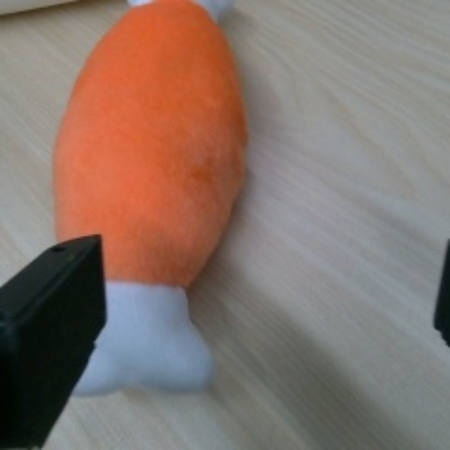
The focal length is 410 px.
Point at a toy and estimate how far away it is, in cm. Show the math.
Position in the image: (154, 152)
Endpoints: (55, 198), (237, 198)
Span in pixels = 237 - 55 = 182 px
Physical span ≈ 6.5 cm
Depth = focal length * physical span / span in pixels = 410 * 6.5 / 182 = 14.6 cm
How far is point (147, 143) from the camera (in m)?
0.137
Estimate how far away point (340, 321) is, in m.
0.155
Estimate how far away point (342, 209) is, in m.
0.172
